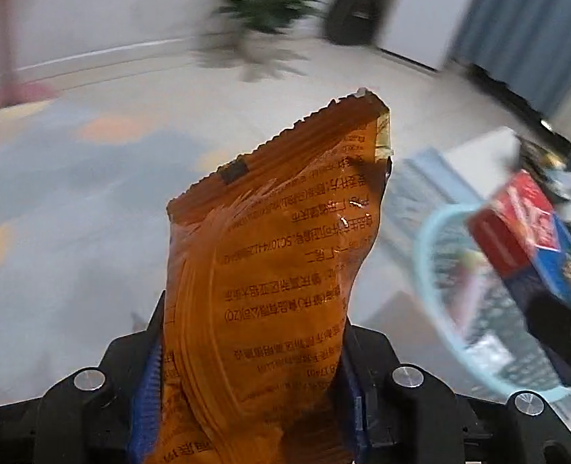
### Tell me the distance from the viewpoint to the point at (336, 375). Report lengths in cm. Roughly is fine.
8 cm

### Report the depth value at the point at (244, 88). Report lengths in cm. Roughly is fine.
174 cm

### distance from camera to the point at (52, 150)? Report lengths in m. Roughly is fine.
0.26 m

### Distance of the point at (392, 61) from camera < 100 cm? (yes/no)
no

